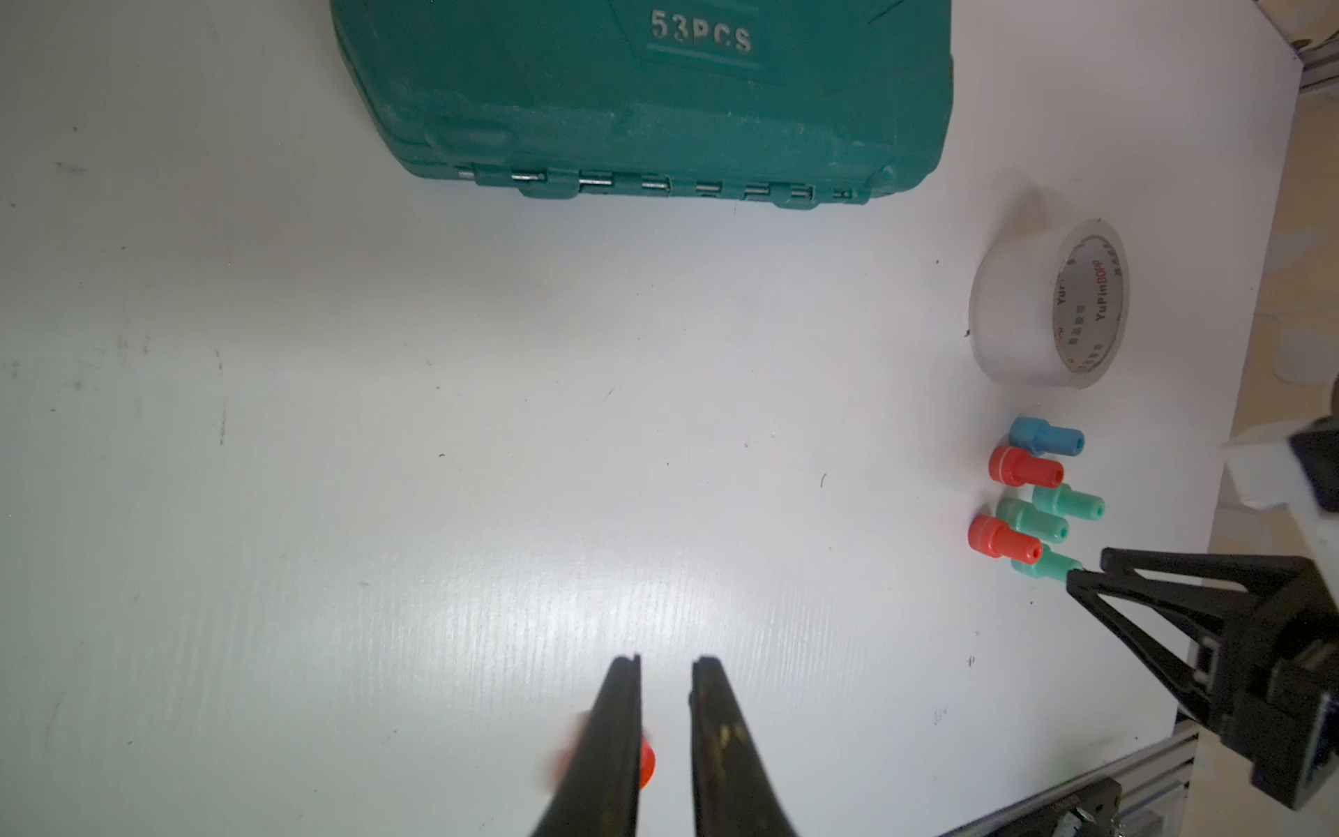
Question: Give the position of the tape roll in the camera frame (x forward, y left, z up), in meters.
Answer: (0.277, -0.226, 0.060)

